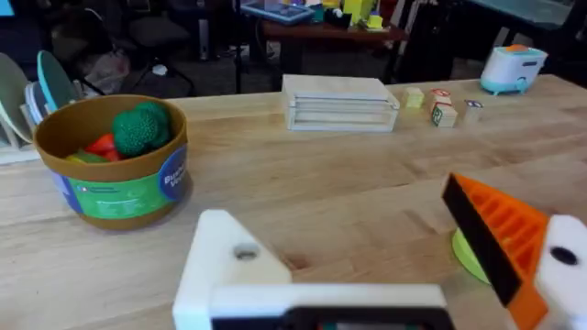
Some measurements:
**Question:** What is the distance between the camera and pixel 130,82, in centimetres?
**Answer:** about 260.1 centimetres

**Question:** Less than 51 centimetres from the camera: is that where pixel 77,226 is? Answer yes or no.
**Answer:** yes

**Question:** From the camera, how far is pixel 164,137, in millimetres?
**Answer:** about 366 millimetres

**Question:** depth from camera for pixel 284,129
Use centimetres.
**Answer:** about 55.5 centimetres

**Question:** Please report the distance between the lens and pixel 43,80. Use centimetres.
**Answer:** about 39.3 centimetres

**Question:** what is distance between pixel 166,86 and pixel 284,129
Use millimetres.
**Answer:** about 2331 millimetres

